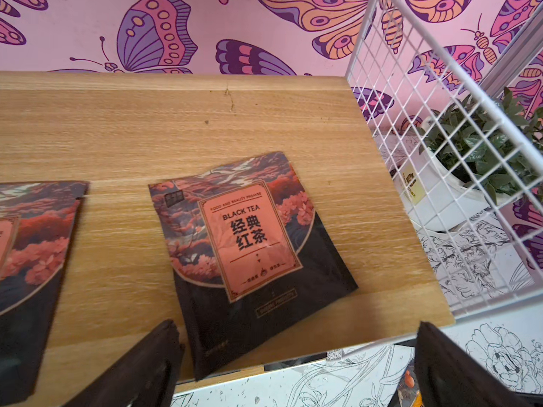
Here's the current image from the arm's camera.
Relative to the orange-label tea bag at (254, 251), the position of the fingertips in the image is lower.
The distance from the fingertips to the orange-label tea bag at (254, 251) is 1.6 in.
